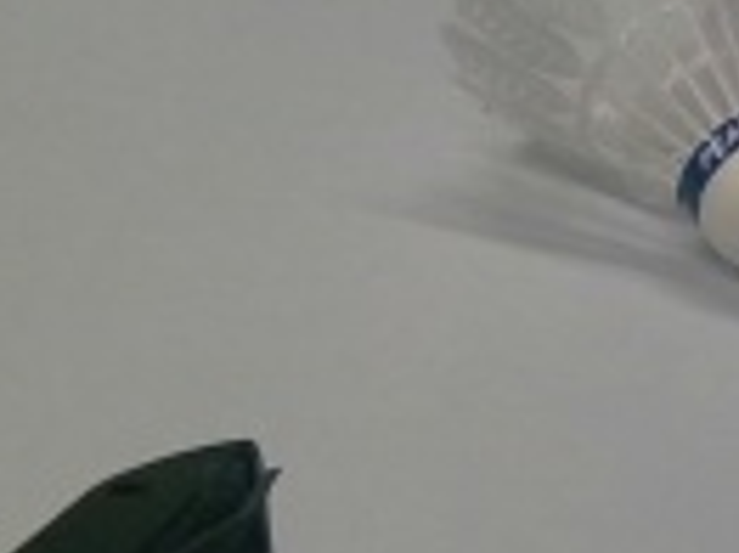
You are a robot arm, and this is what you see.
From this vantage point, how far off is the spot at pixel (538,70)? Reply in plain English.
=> Close to 23.4 cm.
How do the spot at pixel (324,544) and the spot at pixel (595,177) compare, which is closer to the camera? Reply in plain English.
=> The closer one is the spot at pixel (324,544).
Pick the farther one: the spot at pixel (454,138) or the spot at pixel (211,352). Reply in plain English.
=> the spot at pixel (454,138)
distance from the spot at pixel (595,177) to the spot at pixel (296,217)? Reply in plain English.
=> I get 6.2 cm.
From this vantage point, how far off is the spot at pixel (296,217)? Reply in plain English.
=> I'd estimate 26.7 cm.
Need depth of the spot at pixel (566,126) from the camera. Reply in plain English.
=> About 23.5 cm from the camera.
